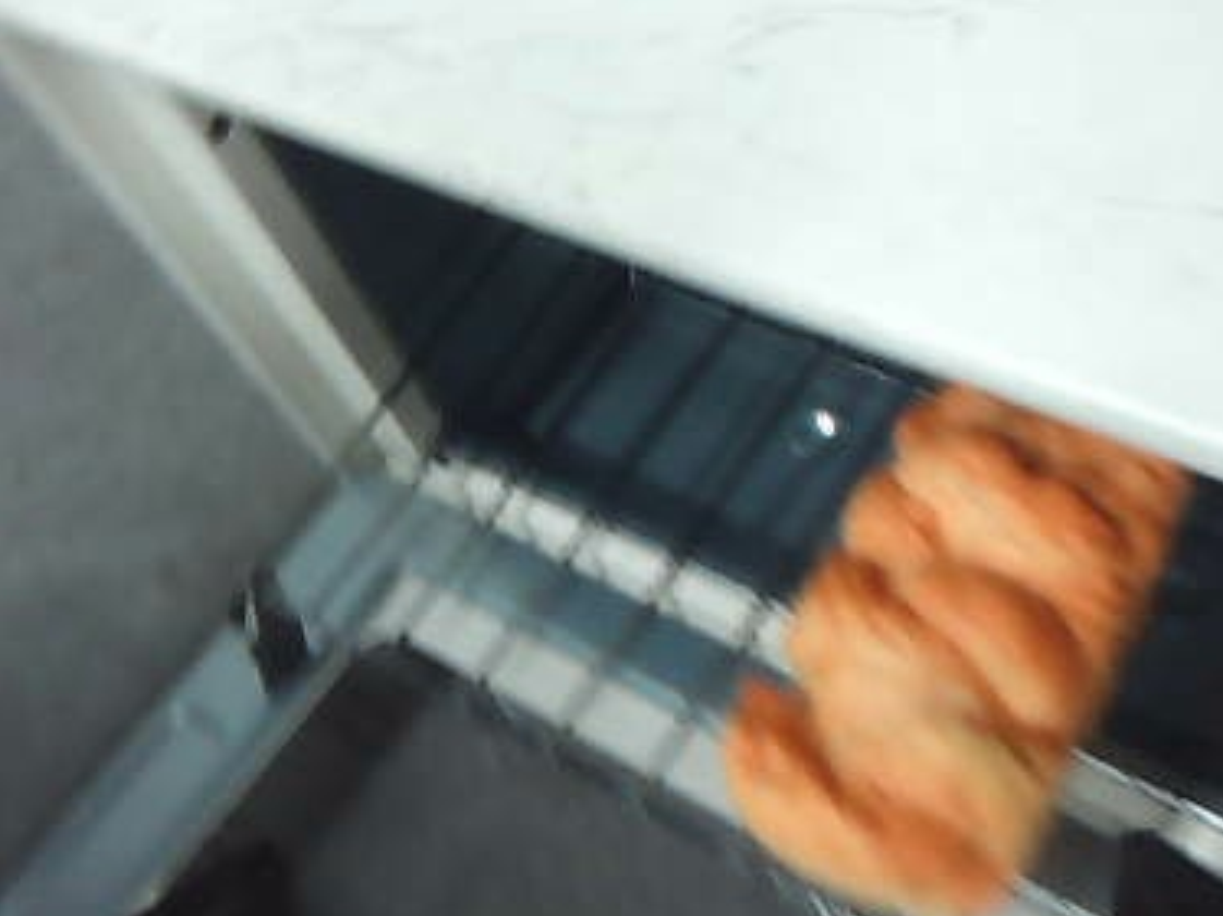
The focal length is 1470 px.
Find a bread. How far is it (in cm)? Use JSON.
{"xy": [959, 636], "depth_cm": 24.7}
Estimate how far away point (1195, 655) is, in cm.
32.7
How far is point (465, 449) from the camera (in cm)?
38.2
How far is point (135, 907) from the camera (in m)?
0.381
